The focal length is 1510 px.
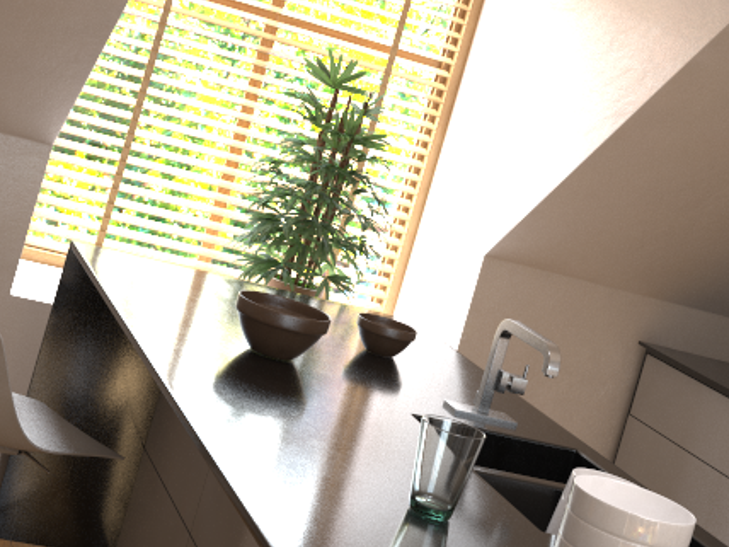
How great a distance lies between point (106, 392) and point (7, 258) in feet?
2.25

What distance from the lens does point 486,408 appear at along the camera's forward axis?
3.27 meters

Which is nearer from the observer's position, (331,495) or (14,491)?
(331,495)

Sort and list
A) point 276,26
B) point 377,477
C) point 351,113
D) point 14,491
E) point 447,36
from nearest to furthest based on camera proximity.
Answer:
point 377,477 → point 14,491 → point 351,113 → point 276,26 → point 447,36

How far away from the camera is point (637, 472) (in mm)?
5109

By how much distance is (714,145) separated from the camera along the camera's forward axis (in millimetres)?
4411

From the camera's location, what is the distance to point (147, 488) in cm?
399

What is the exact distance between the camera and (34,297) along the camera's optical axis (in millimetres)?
4588

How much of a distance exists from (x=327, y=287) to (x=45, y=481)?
1.18m

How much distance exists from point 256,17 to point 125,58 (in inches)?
18.9

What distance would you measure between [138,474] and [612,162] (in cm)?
163

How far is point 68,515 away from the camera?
409 cm

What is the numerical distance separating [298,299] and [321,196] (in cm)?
90

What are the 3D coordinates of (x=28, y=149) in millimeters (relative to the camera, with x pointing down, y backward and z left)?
(-366, -4441, 996)

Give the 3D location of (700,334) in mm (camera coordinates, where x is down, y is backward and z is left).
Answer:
(205, -5305, -1159)

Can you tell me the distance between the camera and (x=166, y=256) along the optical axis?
17.2ft

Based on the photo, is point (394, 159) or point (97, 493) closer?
point (97, 493)

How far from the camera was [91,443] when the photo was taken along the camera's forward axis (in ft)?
10.8

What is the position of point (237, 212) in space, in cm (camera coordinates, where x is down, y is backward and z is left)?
(-22, -539, 45)

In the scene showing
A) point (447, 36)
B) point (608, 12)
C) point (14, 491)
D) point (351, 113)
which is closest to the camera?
point (14, 491)

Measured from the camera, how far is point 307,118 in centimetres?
487

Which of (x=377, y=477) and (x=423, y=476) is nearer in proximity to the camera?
(x=423, y=476)

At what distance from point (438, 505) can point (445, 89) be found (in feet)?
10.4
